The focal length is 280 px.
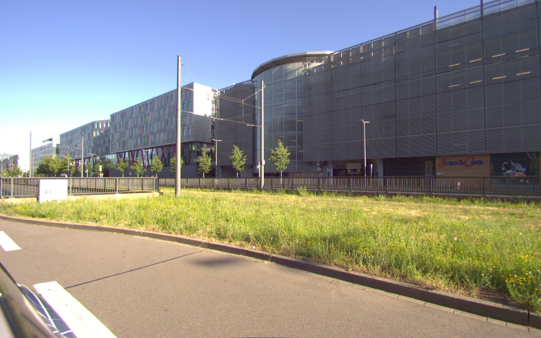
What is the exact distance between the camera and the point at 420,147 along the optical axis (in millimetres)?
40426

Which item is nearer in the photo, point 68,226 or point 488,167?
point 68,226

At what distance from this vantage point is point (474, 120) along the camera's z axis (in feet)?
119

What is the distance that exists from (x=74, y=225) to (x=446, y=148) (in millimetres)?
42776

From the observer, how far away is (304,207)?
13605 millimetres

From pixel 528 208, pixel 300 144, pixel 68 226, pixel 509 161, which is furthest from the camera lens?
pixel 300 144

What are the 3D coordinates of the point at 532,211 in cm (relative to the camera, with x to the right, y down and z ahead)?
(961, 154, 1014)

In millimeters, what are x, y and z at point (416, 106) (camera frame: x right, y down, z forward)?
(21792, -8663, 40790)

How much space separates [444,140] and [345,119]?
15.9 meters

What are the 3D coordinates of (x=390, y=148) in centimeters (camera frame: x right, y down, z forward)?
(1909, -294, 4309)

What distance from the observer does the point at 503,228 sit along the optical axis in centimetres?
746

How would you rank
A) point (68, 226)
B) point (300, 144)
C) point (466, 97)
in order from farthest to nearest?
point (300, 144), point (466, 97), point (68, 226)

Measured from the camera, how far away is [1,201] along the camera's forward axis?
13149 mm

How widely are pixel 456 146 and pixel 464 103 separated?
5591 millimetres

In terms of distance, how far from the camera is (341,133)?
48.6 meters

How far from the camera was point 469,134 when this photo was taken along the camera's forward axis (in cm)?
3657

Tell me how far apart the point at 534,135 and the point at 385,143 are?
17171mm

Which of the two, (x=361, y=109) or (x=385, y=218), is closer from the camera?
(x=385, y=218)

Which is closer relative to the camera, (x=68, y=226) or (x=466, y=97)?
(x=68, y=226)

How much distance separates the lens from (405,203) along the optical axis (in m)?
15.4

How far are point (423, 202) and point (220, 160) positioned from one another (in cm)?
6004

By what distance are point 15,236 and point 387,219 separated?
1044 cm

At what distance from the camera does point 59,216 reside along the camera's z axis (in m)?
9.83
